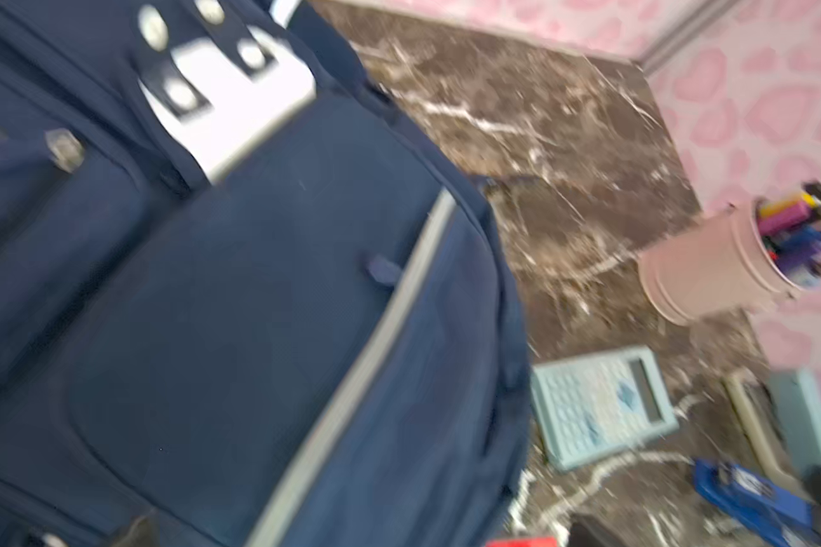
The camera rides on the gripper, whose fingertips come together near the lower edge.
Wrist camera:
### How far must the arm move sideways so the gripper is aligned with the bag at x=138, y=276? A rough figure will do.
left by 9 cm

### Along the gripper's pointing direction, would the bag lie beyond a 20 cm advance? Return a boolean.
false

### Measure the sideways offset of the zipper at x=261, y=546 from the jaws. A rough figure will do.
left by 4 cm

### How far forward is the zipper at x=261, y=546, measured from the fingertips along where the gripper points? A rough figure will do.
around 5 cm

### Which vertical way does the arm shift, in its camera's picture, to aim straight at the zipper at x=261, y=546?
down

